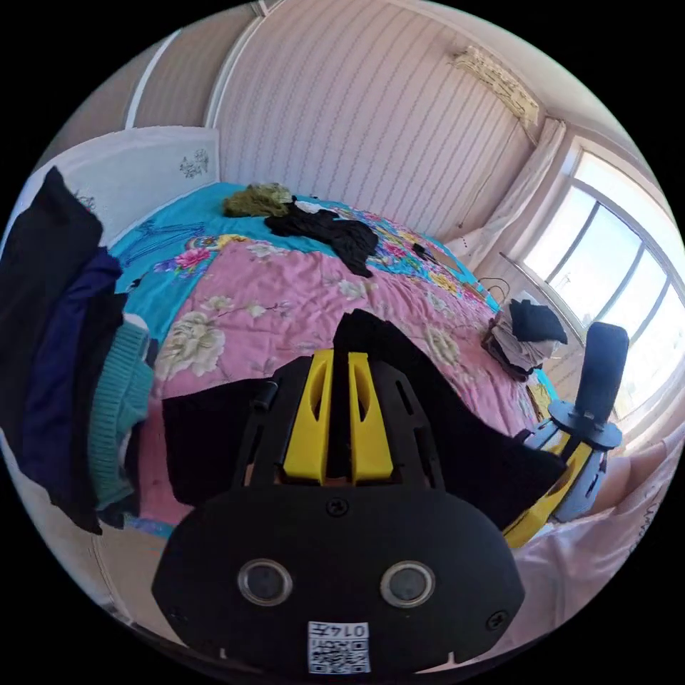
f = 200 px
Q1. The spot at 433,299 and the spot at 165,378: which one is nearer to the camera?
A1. In the depth comparison of the spot at 433,299 and the spot at 165,378, the closer one is the spot at 165,378.

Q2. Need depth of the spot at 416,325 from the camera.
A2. The spot at 416,325 has a depth from the camera of 0.718 m.

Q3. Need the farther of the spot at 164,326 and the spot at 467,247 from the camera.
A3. In this photo, of the spot at 164,326 and the spot at 467,247, the more distant one is the spot at 467,247.

